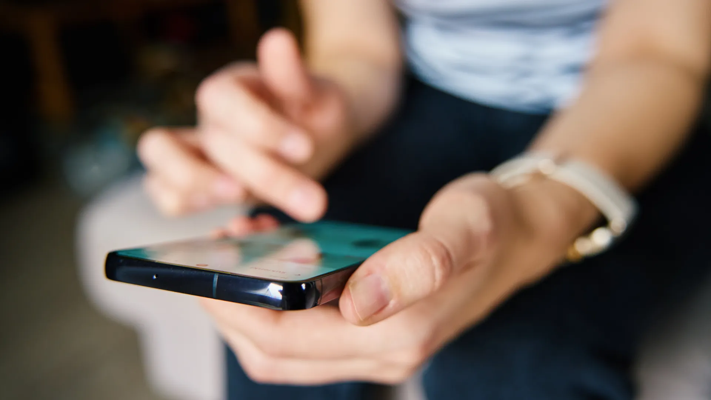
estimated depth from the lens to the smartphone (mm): 239
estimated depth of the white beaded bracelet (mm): 323
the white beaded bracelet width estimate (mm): 58
